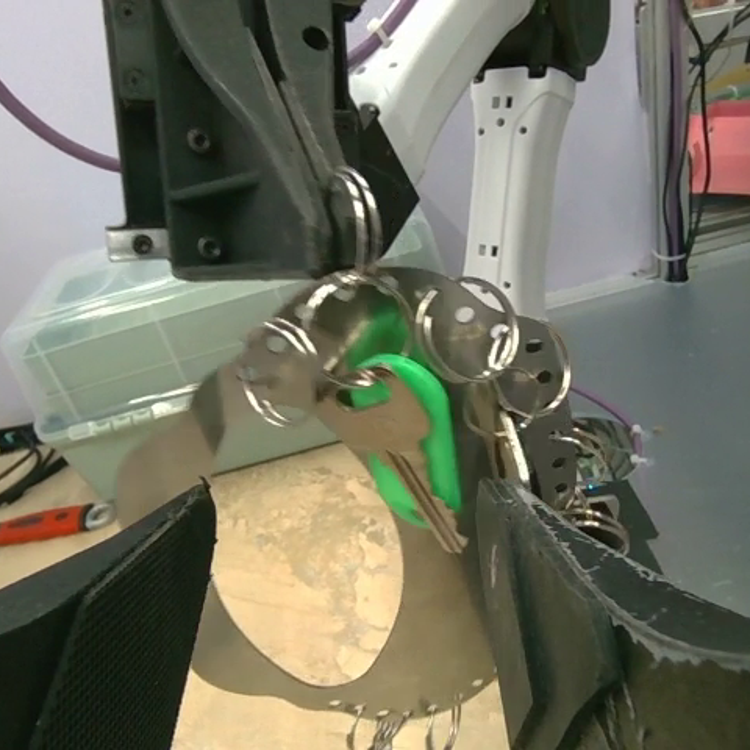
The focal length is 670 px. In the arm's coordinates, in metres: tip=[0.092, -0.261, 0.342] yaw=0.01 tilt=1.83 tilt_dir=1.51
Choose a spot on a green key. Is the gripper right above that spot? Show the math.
Green key: pixel (413, 446)
Spot straight below the gripper: (353, 491)
Offset right in the image ≈ 0.016 m
Offset up in the image ≈ -0.005 m (as if seen from straight overhead; perspective puts the point's pixel above the landing spot)
Image right, in the arm's axes = (cos(yaw), sin(yaw)) = (cos(0.01), sin(0.01)) = (1.000, 0.010)
Image up, in the arm's axes = (-sin(yaw), cos(yaw)) = (-0.010, 1.000)
Move = offset right × image right + offset up × image up = 0.016 × (1.000, 0.010) + (-0.005) × (-0.010, 1.000) = (0.016, -0.005) m
New position = tip + move = (0.092, -0.261) + (0.016, -0.005) = (0.108, -0.266) m
Length of the move = √(0.016² + (-0.005)²) = 0.017 m
Lined up (within 0.02 m)? 0.017 < 0.02, so yes
